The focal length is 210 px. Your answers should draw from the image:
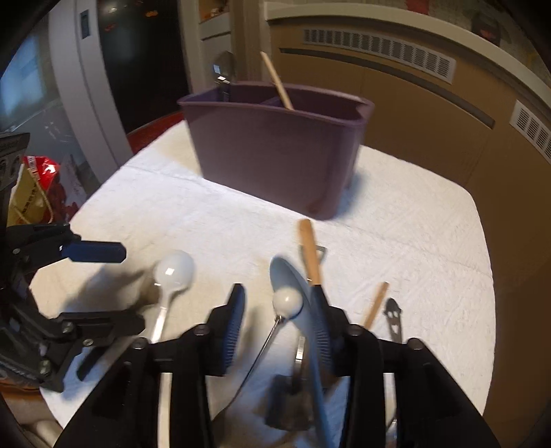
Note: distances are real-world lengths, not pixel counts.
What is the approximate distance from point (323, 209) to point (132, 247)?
20.4 cm

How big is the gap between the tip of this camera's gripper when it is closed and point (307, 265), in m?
0.05

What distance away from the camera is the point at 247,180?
0.22 metres

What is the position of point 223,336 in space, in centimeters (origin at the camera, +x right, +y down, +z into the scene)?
(-2.1, 4.1, 7.6)

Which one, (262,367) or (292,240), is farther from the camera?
(292,240)

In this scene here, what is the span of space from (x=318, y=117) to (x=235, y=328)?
137mm

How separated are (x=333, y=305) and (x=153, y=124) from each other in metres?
2.43

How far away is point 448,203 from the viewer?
0.22 meters

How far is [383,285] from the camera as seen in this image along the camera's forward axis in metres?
0.16

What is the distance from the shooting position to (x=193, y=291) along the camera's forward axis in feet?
0.54

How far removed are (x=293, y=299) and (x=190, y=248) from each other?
4.45 inches

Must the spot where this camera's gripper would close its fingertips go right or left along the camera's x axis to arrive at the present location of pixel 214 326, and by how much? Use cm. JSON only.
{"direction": "left", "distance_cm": 2.8}

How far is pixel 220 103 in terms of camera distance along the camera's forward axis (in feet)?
0.51

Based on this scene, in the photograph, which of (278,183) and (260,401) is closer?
(260,401)

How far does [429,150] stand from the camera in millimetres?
488

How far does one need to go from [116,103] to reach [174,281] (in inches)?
92.85

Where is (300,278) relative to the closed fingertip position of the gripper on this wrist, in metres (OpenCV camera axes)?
(0.017, -0.004, 0.022)

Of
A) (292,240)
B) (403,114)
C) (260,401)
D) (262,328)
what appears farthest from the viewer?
(403,114)

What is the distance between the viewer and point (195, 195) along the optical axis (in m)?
0.24

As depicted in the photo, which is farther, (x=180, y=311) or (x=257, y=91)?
(x=257, y=91)

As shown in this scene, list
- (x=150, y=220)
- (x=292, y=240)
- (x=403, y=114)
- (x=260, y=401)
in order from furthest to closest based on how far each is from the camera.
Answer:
(x=403, y=114), (x=150, y=220), (x=292, y=240), (x=260, y=401)

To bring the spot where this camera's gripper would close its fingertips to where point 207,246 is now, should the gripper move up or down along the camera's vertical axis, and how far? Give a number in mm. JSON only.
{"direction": "up", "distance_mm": 24}

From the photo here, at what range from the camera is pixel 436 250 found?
0.594 feet

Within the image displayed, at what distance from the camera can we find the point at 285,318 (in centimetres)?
15.1

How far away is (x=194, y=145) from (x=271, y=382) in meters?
0.25

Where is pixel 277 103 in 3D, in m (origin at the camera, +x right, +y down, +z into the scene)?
(0.001, -0.134, 0.190)

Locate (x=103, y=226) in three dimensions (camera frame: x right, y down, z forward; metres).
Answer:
(-0.230, -0.009, 0.213)
